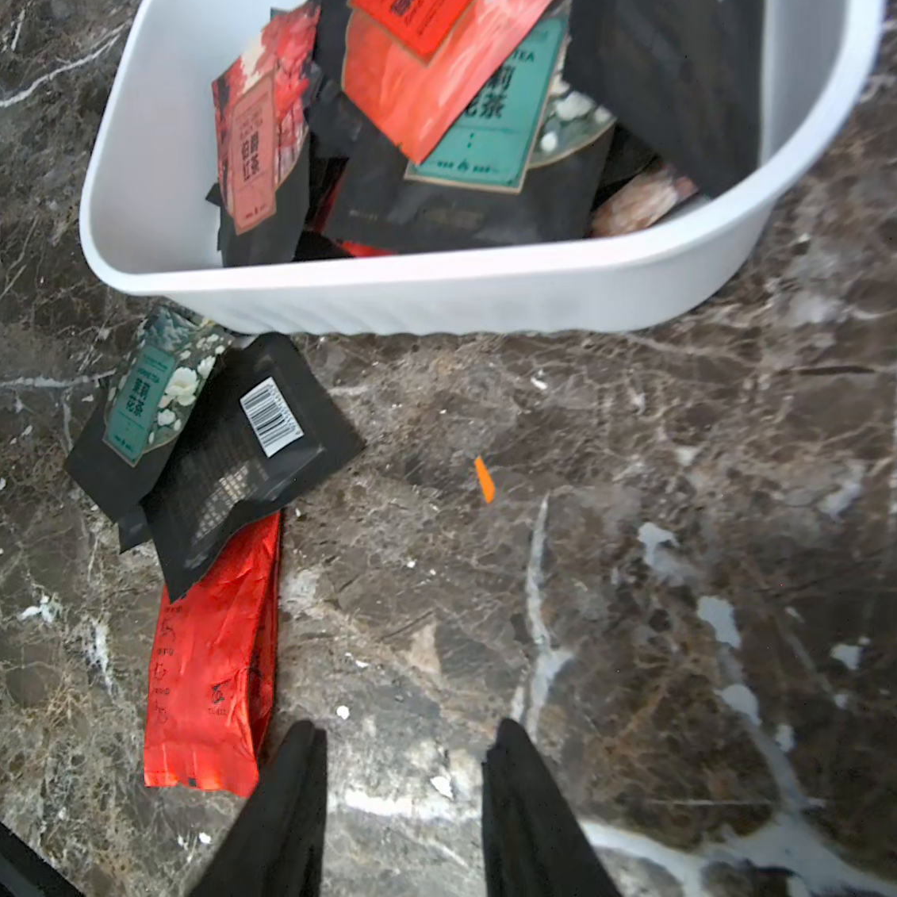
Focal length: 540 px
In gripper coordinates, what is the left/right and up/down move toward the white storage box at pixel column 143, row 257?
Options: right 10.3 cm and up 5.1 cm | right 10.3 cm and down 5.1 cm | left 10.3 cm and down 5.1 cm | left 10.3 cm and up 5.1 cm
left 10.3 cm and up 5.1 cm
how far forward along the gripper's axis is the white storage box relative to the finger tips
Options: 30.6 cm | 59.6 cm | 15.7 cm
15.7 cm
